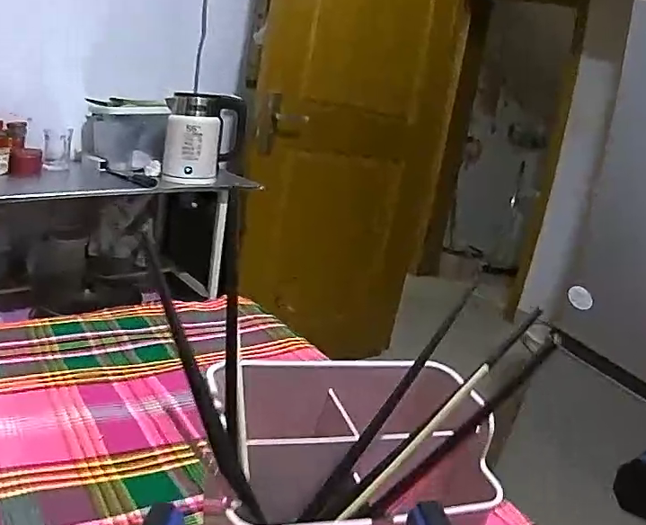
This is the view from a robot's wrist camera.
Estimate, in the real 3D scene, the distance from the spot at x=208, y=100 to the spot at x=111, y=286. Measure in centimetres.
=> 58 cm
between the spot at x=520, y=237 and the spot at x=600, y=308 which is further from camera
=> the spot at x=520, y=237
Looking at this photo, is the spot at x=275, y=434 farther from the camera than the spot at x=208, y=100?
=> no
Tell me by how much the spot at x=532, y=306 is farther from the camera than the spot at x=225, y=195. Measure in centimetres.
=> 155 cm
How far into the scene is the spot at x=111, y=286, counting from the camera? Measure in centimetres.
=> 147 cm
